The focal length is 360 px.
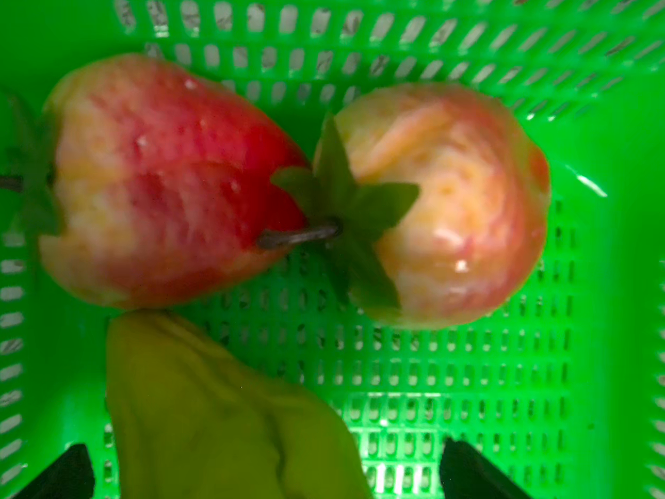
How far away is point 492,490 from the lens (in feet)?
0.27

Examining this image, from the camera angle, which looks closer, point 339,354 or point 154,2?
point 154,2

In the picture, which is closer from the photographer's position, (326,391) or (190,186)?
(190,186)

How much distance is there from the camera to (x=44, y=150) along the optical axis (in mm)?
68

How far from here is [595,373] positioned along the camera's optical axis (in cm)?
15.3

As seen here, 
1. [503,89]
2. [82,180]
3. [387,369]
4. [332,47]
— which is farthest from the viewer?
[387,369]

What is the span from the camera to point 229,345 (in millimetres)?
121

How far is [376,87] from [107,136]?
74 mm

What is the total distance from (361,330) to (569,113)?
0.302 ft

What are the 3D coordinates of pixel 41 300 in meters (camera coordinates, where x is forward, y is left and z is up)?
(0.097, 0.091, -0.015)

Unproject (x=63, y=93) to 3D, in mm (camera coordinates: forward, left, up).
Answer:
(69, 58, 32)

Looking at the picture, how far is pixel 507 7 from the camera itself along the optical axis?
86 mm

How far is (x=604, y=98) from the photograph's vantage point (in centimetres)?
12.3

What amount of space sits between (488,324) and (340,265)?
2.93 inches

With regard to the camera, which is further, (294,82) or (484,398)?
(484,398)

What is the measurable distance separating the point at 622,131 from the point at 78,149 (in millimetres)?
155

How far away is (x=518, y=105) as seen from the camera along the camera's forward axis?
0.12 metres

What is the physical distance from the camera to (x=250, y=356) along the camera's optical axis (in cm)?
12.2

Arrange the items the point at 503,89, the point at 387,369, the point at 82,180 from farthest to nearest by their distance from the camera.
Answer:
the point at 387,369
the point at 503,89
the point at 82,180

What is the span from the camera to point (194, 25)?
0.08 metres

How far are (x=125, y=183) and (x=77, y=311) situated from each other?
66 mm

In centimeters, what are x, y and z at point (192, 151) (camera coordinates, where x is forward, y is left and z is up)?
(7.5, 3.1, 2.0)

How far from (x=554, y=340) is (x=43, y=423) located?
0.598 ft
